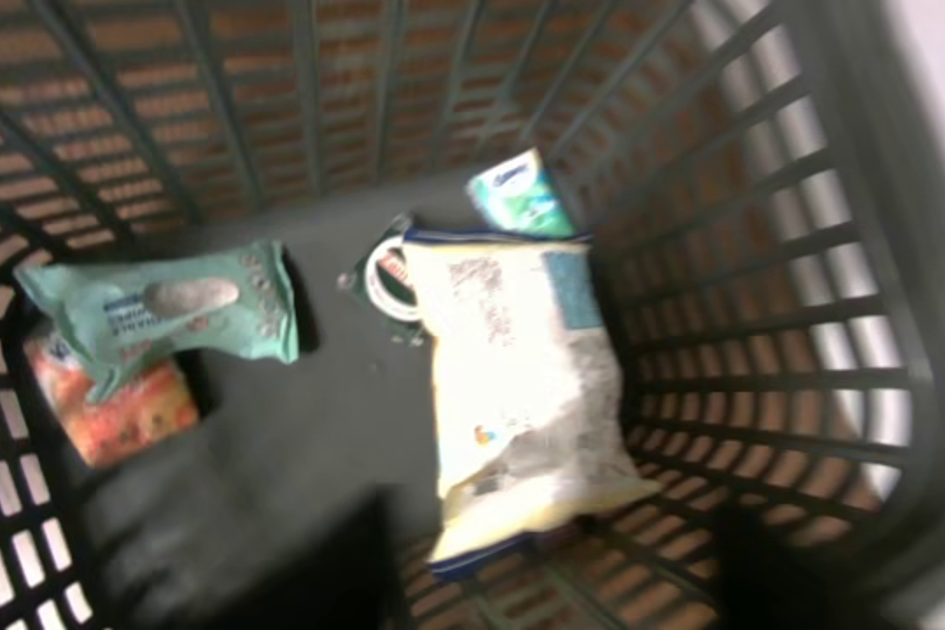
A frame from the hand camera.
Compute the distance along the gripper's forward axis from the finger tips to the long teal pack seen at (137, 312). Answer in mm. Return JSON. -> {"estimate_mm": 191}
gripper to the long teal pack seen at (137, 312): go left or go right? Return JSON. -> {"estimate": "left"}
